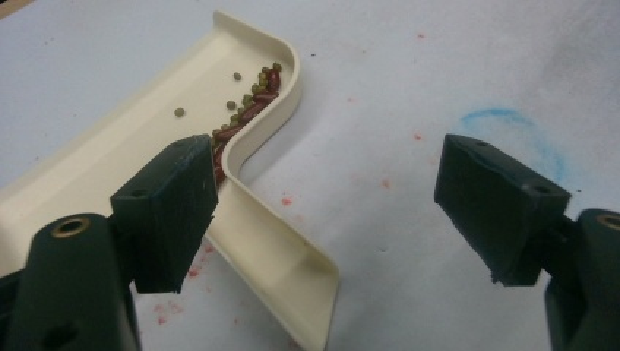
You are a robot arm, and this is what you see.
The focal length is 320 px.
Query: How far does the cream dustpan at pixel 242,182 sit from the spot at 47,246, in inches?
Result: That's roughly 3.7 in.
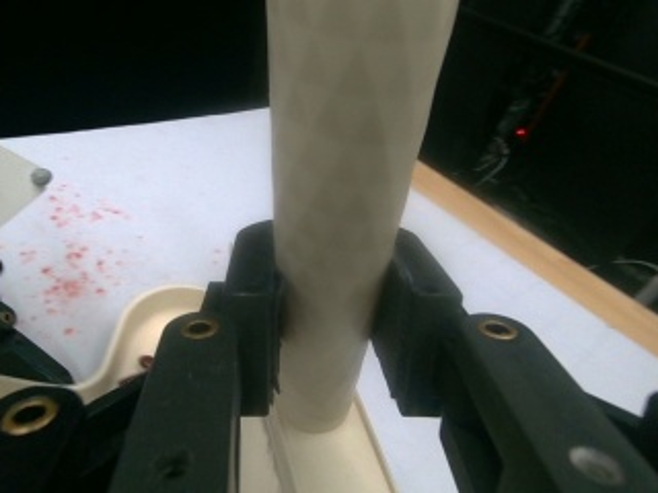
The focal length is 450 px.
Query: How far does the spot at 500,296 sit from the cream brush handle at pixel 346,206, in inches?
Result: That's roughly 12.4 in.
